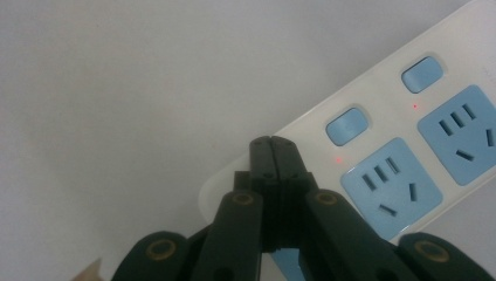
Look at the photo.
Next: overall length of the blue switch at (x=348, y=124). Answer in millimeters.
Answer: 18 millimeters
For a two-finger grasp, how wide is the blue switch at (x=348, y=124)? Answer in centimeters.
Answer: 1.1 centimeters
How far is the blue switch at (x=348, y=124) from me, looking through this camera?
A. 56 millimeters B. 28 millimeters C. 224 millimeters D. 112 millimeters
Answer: D
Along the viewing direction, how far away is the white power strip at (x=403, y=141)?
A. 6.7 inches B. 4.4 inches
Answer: B
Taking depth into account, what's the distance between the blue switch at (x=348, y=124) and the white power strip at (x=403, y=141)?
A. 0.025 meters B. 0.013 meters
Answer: A
